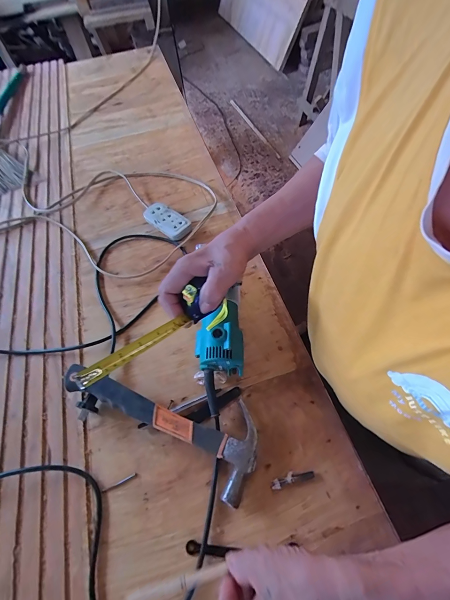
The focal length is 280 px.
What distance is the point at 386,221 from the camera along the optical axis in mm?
191

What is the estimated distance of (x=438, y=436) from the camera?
222 mm

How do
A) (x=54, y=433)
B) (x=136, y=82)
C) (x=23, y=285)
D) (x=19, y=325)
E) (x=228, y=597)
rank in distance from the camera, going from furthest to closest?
1. (x=136, y=82)
2. (x=23, y=285)
3. (x=19, y=325)
4. (x=54, y=433)
5. (x=228, y=597)

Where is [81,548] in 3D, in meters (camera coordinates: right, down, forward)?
(-0.191, 0.333, 0.379)

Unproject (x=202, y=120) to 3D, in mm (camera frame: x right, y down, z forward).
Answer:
(-187, -1505, 2386)

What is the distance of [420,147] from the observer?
0.531ft

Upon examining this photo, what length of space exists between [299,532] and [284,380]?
0.653 feet

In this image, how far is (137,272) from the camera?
608 millimetres

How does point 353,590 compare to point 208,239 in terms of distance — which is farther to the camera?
point 208,239

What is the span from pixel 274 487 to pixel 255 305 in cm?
29.6

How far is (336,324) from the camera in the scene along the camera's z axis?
0.285 meters

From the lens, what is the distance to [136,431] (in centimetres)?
44.7

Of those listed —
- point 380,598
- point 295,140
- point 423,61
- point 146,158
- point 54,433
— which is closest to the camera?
point 423,61

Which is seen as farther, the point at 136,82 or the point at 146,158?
the point at 136,82

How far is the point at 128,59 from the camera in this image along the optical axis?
1.180 m

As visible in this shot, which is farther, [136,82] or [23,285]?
[136,82]

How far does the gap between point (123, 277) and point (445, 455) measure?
1.861 ft

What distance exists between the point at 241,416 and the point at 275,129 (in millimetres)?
2459

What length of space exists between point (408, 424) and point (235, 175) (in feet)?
6.499

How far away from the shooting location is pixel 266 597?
25.8 centimetres

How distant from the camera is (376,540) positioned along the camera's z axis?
35.6cm

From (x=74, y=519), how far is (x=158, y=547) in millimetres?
126

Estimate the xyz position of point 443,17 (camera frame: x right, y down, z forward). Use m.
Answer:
(0.120, -0.155, 0.155)
